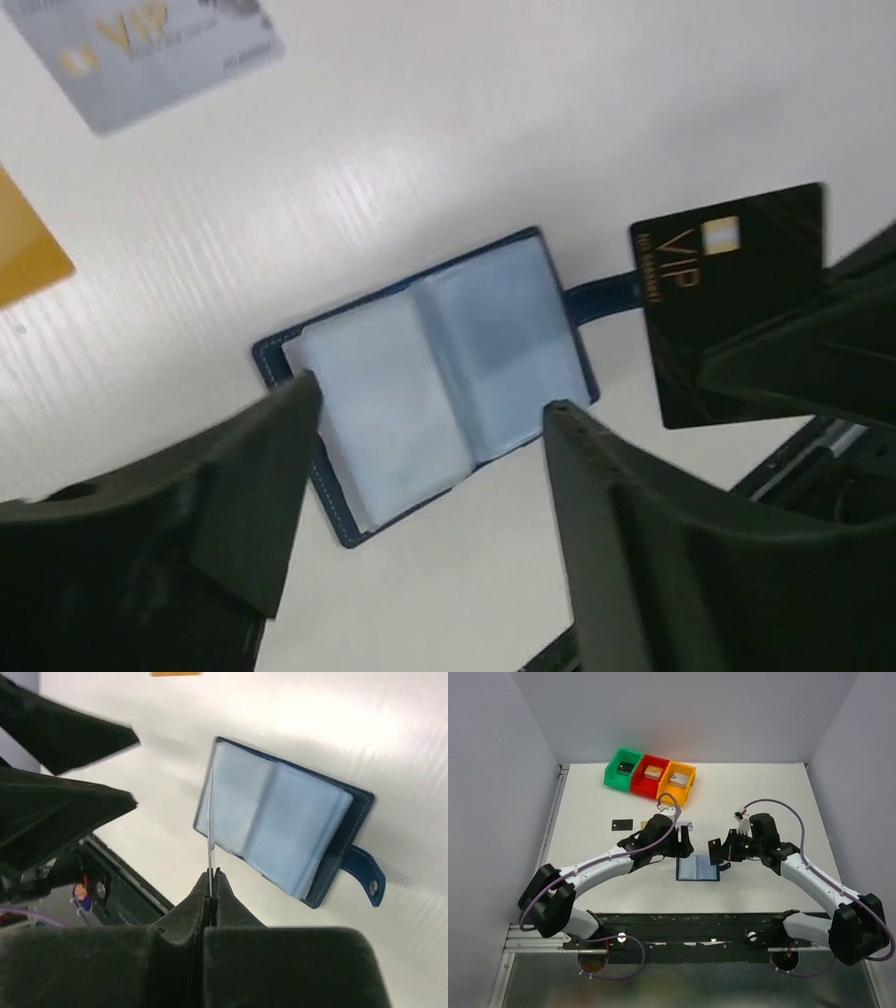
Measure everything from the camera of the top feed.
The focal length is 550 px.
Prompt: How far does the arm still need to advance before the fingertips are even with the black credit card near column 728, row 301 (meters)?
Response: About 0.040 meters.

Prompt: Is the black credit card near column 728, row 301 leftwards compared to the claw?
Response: No

